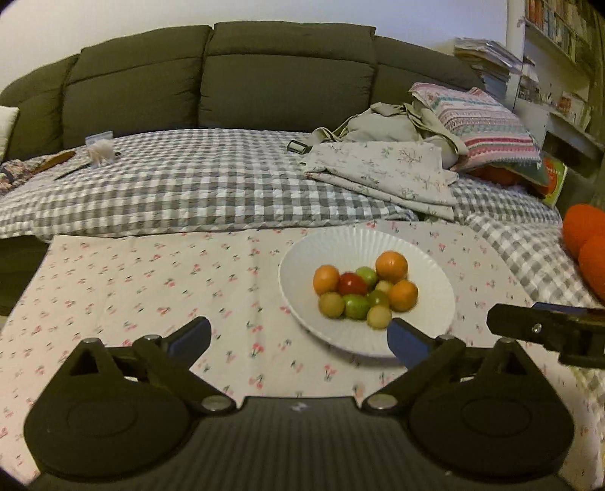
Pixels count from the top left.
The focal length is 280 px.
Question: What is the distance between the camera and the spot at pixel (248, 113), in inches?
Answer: 32.1 in or so.

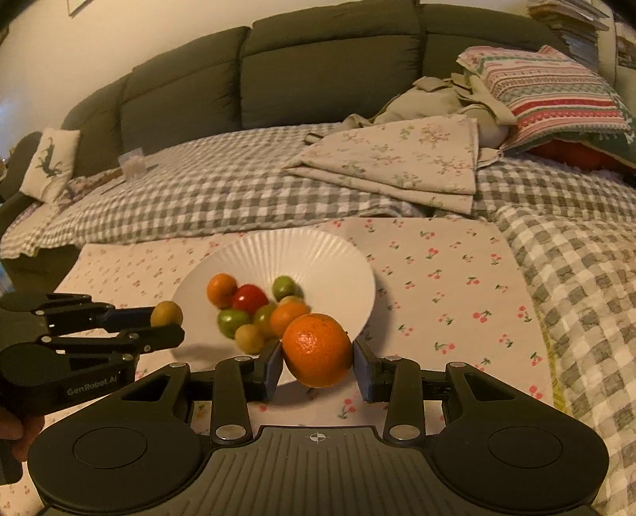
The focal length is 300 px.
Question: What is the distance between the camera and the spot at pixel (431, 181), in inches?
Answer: 15.3 in or so.

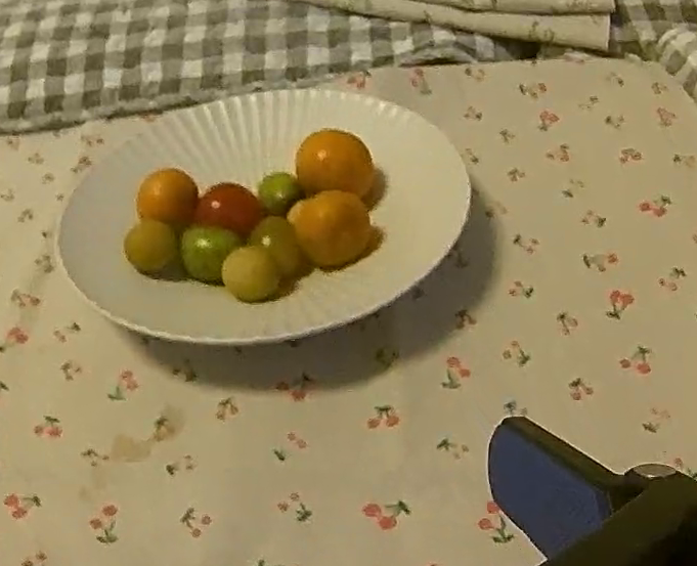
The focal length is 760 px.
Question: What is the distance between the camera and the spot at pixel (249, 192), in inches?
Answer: 15.9 in or so.

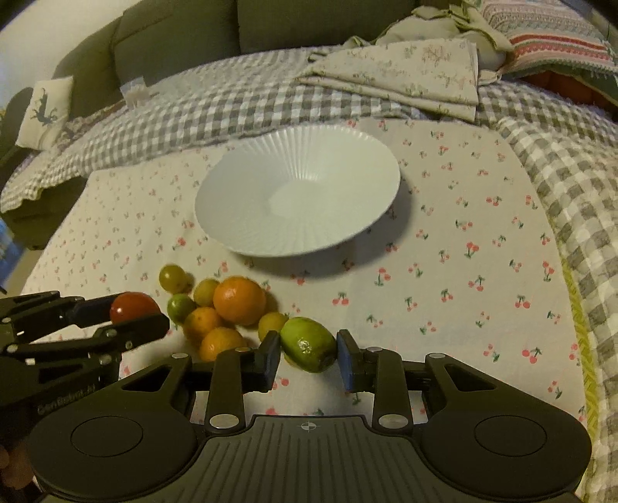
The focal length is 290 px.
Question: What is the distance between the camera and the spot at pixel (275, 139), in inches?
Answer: 13.5 in or so.

